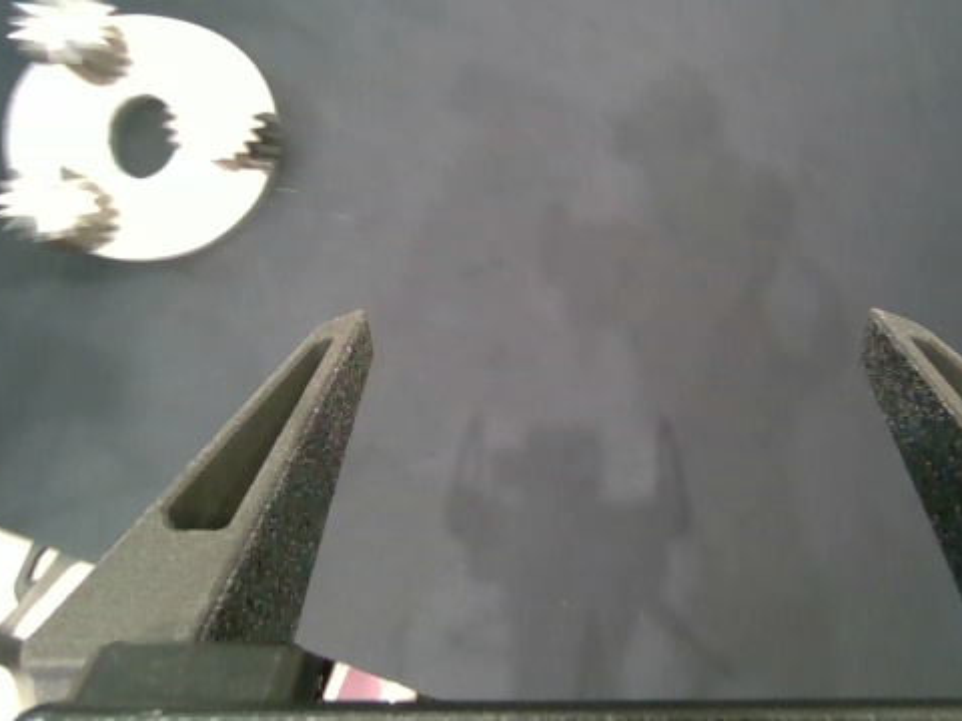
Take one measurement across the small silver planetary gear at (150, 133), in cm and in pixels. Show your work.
Actual span ~ 15.9 cm
Endpoints: (4, 121), (277, 145)
Span in the image = sqrt((277 - 4)**2 + (145 - 121)**2) = 274 px
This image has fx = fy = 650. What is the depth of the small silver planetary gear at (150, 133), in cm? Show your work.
Depth = focal length * actual span / span in the image = 650 * 15.9 / 274 = 37.7 cm
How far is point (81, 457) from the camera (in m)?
0.35
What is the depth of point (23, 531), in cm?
35.1
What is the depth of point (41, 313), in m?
0.36
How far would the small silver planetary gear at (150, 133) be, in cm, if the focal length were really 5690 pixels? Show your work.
Depth = focal length * actual span / span in the image = 5690 * 15.9 / 274 = 330.2 cm
